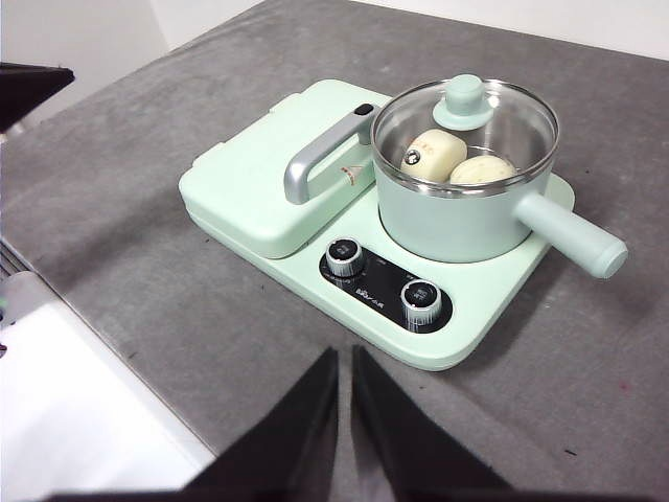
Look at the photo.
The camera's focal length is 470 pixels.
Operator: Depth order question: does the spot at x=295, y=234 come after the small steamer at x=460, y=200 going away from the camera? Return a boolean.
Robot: True
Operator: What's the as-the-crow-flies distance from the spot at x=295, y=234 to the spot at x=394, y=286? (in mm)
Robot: 106 mm
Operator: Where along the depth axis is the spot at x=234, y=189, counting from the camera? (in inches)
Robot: 19.0 in
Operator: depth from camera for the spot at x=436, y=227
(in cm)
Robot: 39.5 cm
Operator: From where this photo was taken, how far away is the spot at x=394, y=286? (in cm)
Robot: 41.5 cm
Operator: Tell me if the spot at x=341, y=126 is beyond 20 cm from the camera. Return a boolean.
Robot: True
